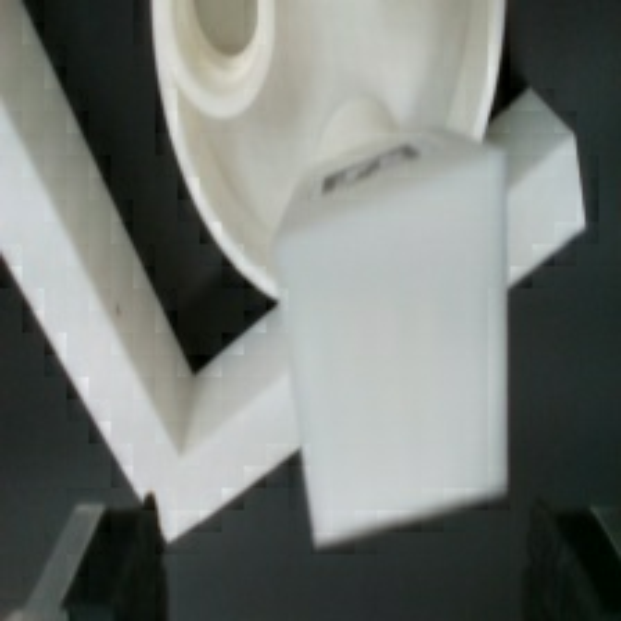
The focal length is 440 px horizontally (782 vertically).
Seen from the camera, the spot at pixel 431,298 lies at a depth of 7 cm.
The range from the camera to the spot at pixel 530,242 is 15 cm.
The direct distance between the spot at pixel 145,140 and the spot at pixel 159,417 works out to 6 cm.
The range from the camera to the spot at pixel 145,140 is 16 cm.
